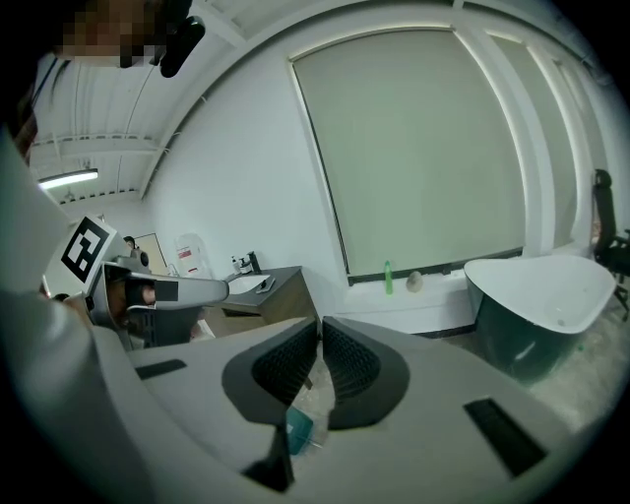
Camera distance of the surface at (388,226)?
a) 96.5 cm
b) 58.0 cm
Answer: a
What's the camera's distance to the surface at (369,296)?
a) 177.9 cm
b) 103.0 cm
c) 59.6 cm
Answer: b
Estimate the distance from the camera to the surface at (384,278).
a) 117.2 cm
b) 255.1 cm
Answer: a
